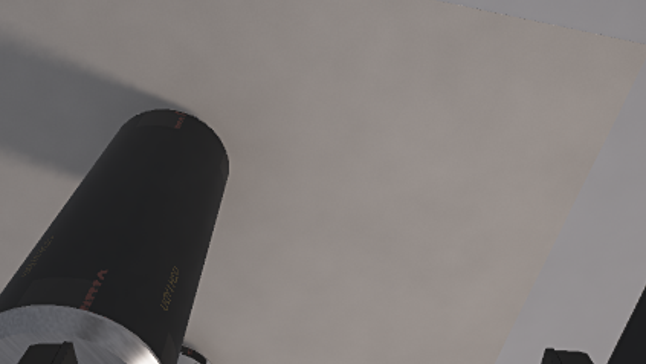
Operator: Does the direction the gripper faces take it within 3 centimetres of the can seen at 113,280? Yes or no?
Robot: no
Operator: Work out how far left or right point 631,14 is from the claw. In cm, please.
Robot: 13.0 centimetres right
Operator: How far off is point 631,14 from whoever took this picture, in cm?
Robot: about 23.2 centimetres
